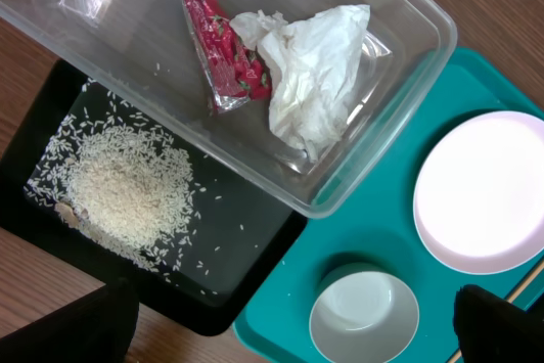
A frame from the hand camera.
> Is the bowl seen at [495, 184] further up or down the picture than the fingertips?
In the picture, the bowl seen at [495, 184] appears further up.
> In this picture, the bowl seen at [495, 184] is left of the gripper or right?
right
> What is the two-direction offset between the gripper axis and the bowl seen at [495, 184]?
It's 22.9 centimeters right and 10.1 centimeters down in the gripper's frame.
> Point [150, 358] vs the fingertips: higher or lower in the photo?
Point [150, 358] is lower in the photo.
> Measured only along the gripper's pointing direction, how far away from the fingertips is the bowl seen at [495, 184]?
27.1 centimeters more.
